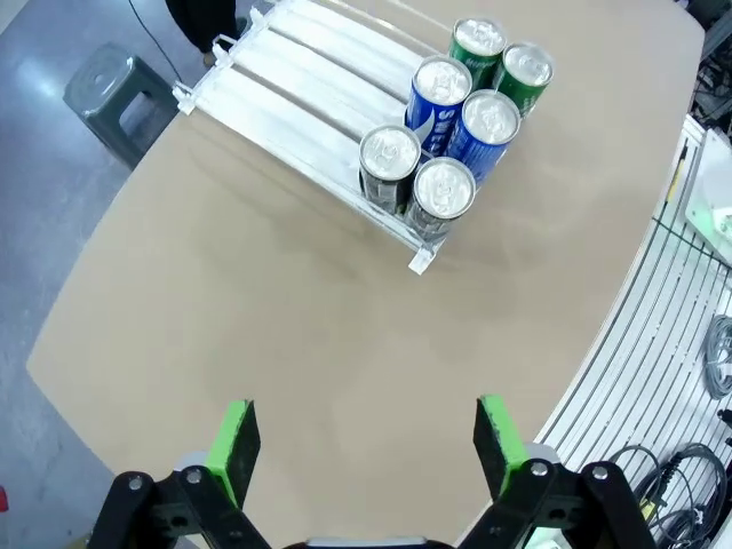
* **3D dist the surface at x=240, y=145 to the surface at x=565, y=483:** 48.4 centimetres
* **deeper object, the surface at x=157, y=273 vs the surface at x=565, y=483:** the surface at x=157, y=273
* **the surface at x=586, y=316 to the surface at x=56, y=204 straight line:** 189.8 centimetres
* **the surface at x=56, y=204 camera depth:** 139.6 centimetres
